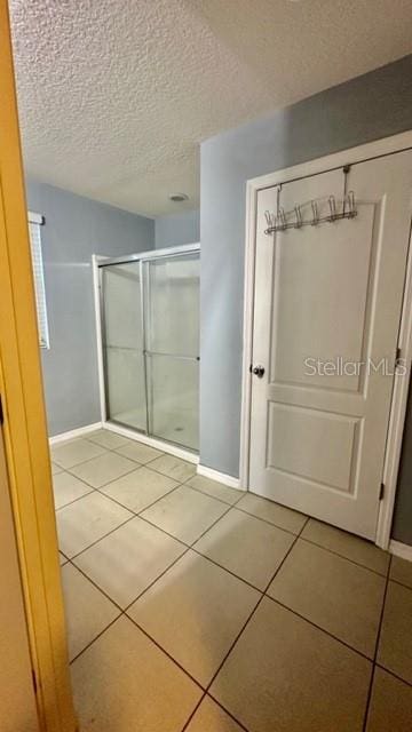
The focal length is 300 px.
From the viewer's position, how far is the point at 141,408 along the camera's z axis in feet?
10.1

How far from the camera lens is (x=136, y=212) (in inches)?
133

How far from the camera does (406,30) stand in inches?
46.4

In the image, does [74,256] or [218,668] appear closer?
[218,668]

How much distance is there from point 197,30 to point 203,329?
1.46 metres

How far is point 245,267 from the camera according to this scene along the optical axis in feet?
6.08

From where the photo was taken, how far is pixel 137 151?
208 centimetres

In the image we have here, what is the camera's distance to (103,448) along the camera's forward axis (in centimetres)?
282

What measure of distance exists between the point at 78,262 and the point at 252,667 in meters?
3.17

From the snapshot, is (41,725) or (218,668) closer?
(41,725)

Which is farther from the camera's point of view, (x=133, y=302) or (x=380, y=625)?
(x=133, y=302)

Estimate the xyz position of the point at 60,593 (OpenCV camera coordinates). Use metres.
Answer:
(-0.39, 0.61, 0.80)

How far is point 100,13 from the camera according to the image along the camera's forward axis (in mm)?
1126

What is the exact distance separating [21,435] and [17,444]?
21 mm

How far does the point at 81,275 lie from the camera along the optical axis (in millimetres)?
2994

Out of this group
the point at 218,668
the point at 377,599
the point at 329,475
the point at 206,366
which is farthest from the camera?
the point at 206,366

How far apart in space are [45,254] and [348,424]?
2.83 metres

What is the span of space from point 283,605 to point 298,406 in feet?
3.17

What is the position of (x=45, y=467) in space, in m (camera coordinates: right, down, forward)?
(-0.40, 0.25, 0.74)

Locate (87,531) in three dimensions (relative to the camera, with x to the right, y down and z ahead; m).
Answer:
(-0.69, 0.97, 1.74)

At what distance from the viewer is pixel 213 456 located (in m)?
2.25

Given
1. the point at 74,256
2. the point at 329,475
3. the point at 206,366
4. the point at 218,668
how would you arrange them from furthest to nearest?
the point at 74,256 → the point at 206,366 → the point at 329,475 → the point at 218,668

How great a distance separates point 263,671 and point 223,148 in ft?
8.51
